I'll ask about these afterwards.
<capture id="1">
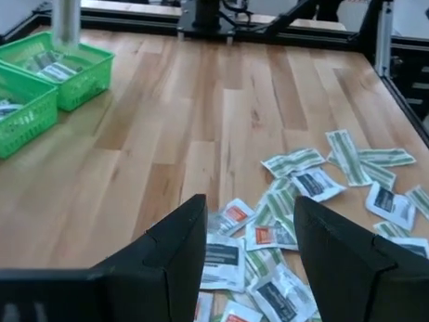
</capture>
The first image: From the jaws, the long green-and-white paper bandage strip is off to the right as seen in the photo.
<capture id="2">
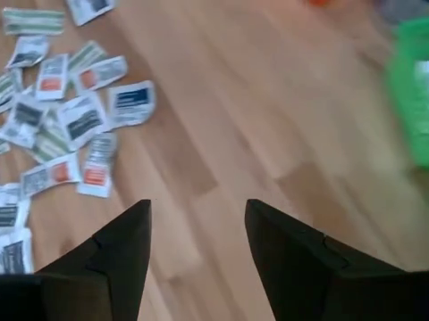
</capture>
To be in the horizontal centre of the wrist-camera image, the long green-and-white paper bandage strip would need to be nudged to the right.
